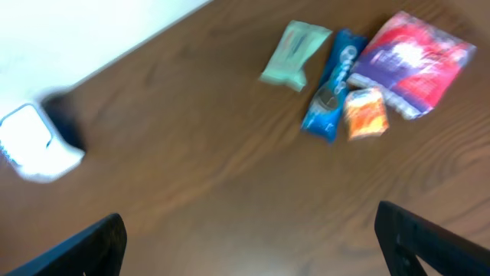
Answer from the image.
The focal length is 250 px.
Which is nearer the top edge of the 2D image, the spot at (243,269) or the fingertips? the fingertips
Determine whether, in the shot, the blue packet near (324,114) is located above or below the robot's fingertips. above
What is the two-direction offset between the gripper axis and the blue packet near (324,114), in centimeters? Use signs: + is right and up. [13, -7]
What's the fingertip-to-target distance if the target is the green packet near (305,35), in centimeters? 42
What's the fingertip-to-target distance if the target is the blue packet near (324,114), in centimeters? 35
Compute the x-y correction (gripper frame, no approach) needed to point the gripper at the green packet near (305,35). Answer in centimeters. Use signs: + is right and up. [11, 5]
